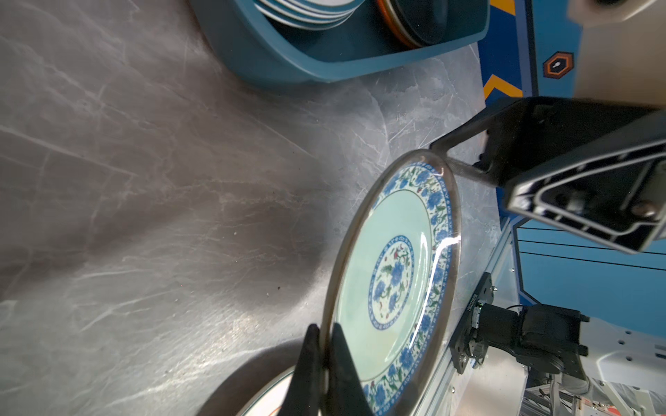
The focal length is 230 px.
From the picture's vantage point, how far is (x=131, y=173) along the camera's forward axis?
0.421ft

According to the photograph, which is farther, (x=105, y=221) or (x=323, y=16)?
(x=323, y=16)

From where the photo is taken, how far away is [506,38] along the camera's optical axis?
49.6cm

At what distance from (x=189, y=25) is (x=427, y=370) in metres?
0.271

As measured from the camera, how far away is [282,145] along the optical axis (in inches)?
7.40

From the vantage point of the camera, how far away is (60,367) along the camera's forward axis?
11.2 cm

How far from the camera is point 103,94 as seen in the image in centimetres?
12.1

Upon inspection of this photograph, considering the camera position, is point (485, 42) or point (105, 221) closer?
point (105, 221)

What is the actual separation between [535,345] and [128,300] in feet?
1.641

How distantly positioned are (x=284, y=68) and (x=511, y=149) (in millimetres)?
189

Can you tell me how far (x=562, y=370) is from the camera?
1.075ft

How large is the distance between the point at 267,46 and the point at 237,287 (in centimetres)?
14.1

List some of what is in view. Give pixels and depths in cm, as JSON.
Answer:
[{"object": "bin", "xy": [288, 61], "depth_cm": 10.8}, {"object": "teal plate", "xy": [389, 274], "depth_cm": 14.9}]

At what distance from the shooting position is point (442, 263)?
186 mm

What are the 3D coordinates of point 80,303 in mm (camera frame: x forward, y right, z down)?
(116, -122, 46)

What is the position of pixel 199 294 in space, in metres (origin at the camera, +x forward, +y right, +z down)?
(0.150, -0.081, 0.054)

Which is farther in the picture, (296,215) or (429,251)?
(296,215)

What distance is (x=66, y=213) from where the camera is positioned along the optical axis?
0.371ft
